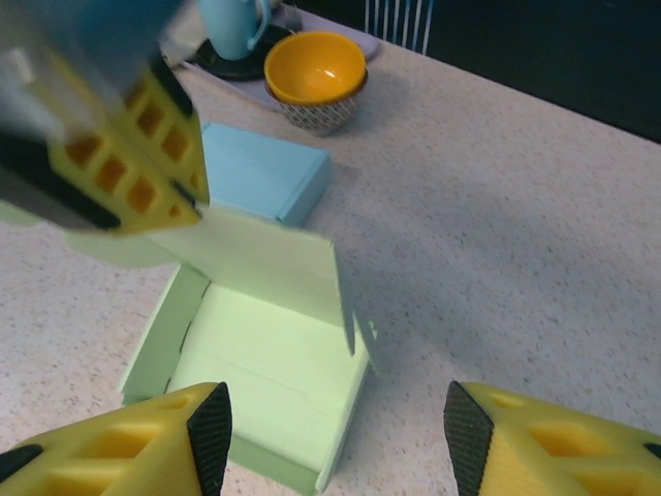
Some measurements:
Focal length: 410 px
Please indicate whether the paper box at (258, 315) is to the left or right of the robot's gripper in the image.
Left.
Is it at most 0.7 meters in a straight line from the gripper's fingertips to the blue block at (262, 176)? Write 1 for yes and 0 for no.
1
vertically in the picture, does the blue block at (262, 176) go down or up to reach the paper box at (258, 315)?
Down.
